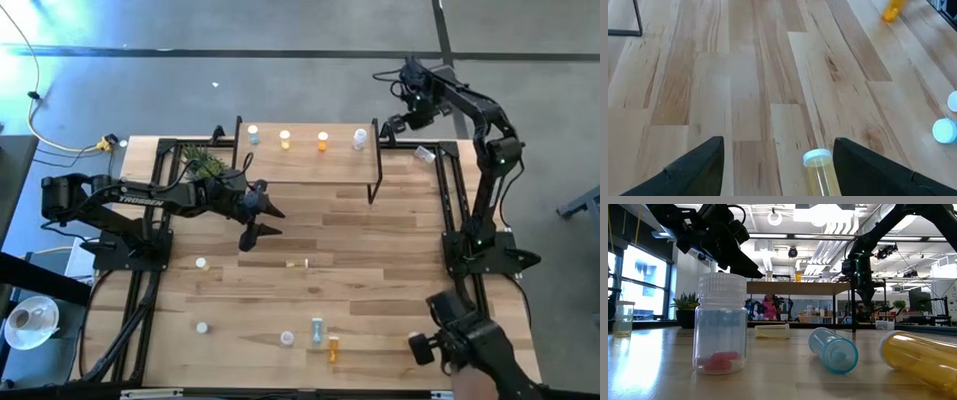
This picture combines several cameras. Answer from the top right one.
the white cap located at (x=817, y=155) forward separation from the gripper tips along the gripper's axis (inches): 4.6
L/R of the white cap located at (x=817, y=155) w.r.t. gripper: right
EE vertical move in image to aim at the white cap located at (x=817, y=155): down
